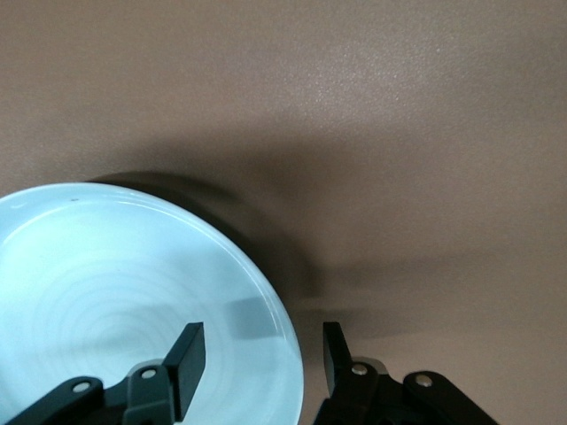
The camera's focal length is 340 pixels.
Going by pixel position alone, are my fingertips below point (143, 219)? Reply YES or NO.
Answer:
YES
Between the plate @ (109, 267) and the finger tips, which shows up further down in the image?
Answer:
the finger tips
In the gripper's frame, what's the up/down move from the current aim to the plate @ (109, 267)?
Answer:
up: 33 millimeters
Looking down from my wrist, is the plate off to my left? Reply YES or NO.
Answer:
YES
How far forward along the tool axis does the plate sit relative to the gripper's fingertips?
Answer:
7 millimeters
